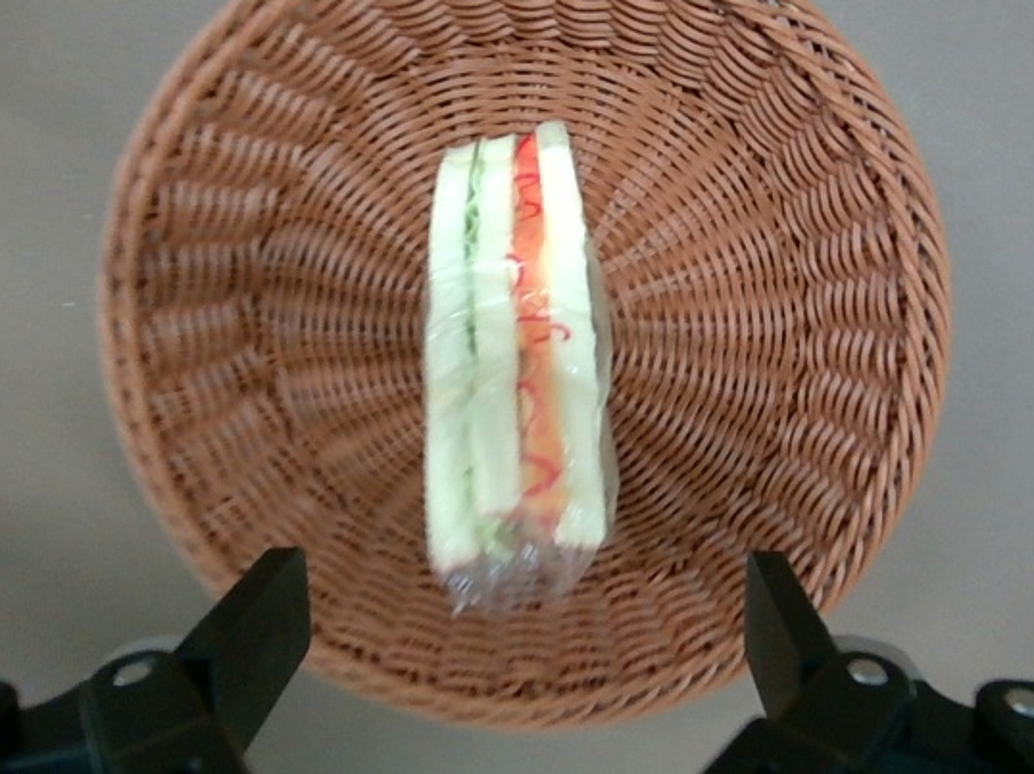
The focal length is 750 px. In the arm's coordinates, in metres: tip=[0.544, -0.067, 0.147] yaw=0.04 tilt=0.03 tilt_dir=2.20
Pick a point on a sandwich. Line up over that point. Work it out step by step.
Sandwich: pixel (514, 371)
Spot straight below the gripper: (541, 514)
Offset right in the image ≈ -0.009 m
Offset up in the image ≈ 0.032 m
Image right, in the arm's axes = (cos(yaw), sin(yaw)) = (cos(0.04), sin(0.04)) = (0.999, 0.040)
Image up, in the arm's axes = (-sin(yaw), cos(yaw)) = (-0.040, 0.999)
Move = offset right × image right + offset up × image up = -0.009 × (0.999, 0.040) + 0.032 × (-0.040, 0.999) = (-0.010, 0.032) m
Target = tip + move = (0.544, -0.067) + (-0.010, 0.032) = (0.534, -0.035) m
Length of the move = √((-0.010)² + 0.032²) = 0.034 m
Lined up already (within 0.02 m)? 0.034 ≥ 0.02, so no
